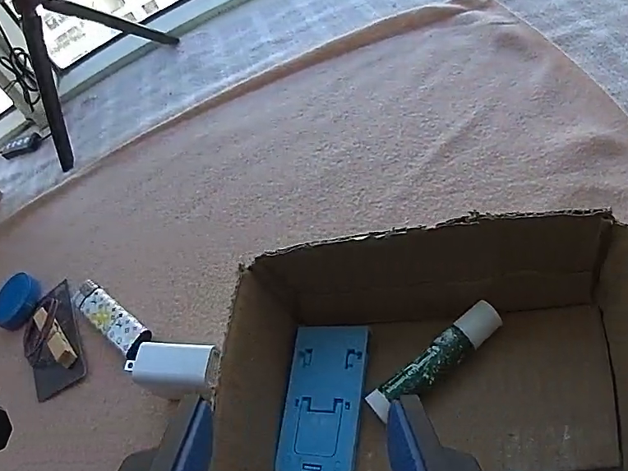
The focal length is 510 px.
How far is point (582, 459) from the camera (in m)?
0.180
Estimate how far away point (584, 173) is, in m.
0.254
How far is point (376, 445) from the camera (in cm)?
21.8
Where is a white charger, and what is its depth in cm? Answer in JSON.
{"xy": [169, 369], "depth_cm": 24.7}
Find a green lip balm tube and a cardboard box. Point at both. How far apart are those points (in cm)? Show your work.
Green lip balm tube: pixel (480, 321), depth ≈ 21.5 cm
Cardboard box: pixel (575, 388), depth ≈ 19.6 cm
Difference across the image ≈ 5.0 cm
Depth difference = 21.5 - 19.6 = 1.9 cm
Distance = √(difference across the image² + depth difference²) = √(5.0² + 1.9²) = 5.3 cm
